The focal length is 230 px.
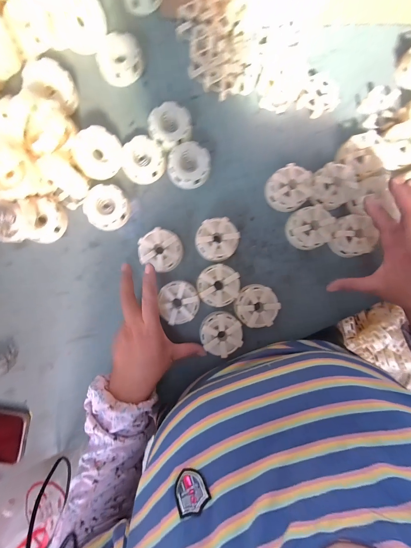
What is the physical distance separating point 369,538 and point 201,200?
0.40 m

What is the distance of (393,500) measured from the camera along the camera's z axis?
6.80 inches

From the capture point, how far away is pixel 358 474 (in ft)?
0.63

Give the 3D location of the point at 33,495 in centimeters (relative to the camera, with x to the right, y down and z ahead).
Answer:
(-33.1, 42.7, 43.6)

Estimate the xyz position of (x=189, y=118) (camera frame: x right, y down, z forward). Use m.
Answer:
(-0.025, -0.246, 0.356)

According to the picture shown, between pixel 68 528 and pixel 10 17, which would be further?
pixel 10 17

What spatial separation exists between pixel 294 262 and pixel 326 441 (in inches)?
9.47

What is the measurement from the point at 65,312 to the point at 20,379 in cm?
13.1

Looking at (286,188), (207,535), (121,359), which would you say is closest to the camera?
(207,535)

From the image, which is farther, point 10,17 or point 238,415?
point 10,17

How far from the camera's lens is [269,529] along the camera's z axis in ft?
0.59

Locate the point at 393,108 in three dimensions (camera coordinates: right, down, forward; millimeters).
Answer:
(316, -279, 379)

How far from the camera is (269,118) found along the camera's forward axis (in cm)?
37.7

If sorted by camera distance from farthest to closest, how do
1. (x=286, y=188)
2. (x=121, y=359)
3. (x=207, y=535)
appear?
(x=286, y=188) > (x=121, y=359) > (x=207, y=535)

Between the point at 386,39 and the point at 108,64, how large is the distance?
468mm

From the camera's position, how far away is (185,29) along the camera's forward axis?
36.2cm

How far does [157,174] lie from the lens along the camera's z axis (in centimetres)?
36.1

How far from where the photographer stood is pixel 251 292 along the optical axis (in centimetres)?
34.4

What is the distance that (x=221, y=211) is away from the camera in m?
0.38

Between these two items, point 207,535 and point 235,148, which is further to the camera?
point 235,148

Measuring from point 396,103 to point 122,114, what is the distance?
0.46m

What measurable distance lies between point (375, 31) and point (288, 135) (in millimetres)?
238

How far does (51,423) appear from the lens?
36.2 centimetres
